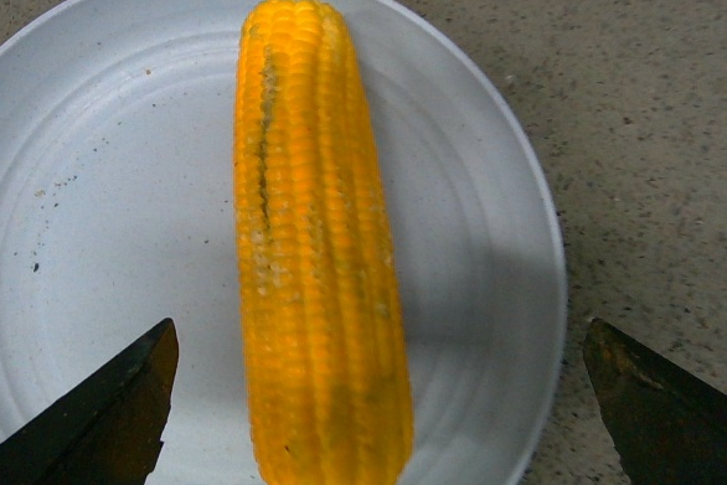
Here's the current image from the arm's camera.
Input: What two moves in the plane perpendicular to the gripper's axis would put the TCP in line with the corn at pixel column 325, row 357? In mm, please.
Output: 9 mm left and 26 mm down should do it.
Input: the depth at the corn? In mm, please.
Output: Approximately 129 mm.
